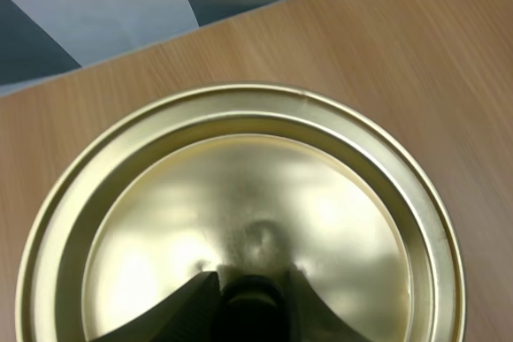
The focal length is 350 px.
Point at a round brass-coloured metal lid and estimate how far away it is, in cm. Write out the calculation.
Position in the image: (234, 179)
Opposite edges: (37, 217), (456, 241)
Size in the image = sqrt((456 - 37)^2 + (241 - 217)^2) = 420 px
Actual size ≈ 16.9 cm
Distance = focal length * actual size / size in the image = 350 * 16.9 / 420 = 14.1 cm
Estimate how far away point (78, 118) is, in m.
0.33
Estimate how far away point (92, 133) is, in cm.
32.5
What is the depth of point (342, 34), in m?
0.34
